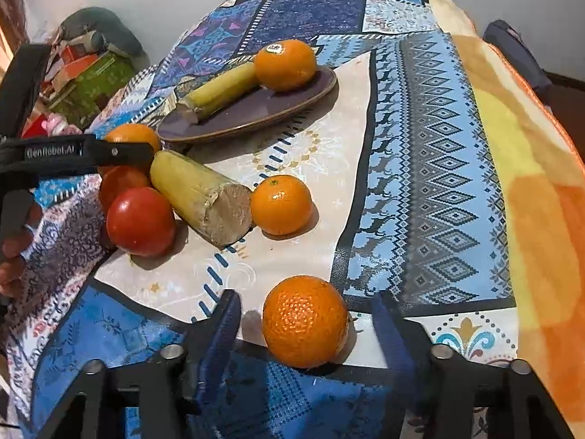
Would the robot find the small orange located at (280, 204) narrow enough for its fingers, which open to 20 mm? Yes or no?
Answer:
No.
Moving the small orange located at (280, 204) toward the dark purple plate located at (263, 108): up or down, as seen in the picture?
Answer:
Up.
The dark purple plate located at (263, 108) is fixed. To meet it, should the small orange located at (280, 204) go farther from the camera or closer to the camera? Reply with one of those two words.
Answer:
Farther.
